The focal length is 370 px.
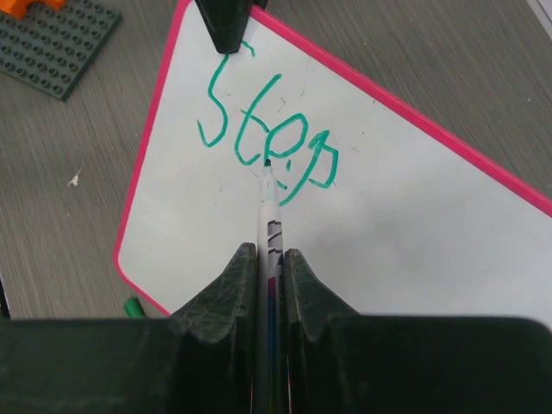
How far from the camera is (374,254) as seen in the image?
0.742 ft

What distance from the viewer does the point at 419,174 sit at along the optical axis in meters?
0.20

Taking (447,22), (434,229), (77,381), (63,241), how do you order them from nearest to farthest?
(77,381)
(434,229)
(63,241)
(447,22)

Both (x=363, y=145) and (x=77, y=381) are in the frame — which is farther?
(x=363, y=145)

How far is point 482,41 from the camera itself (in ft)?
1.53

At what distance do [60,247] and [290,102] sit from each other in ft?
1.03

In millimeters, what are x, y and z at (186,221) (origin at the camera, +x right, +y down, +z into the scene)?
(-68, 11, 285)

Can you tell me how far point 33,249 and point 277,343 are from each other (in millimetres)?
383

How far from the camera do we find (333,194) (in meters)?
0.22

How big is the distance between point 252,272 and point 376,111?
0.391 feet

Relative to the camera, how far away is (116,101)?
1.416 ft

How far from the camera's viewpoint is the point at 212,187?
0.26 meters

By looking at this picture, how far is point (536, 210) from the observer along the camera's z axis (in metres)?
0.18

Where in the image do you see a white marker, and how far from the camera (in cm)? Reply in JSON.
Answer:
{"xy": [269, 216], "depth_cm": 15.2}

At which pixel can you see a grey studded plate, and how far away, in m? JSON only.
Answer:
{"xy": [47, 47], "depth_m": 0.438}

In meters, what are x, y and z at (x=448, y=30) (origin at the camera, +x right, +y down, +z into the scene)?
(0.219, -0.224, 0.470)

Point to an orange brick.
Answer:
(26, 4)

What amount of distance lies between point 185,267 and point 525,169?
1.310ft

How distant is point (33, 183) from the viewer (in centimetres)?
40.6

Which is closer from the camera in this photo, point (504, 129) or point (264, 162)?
point (264, 162)
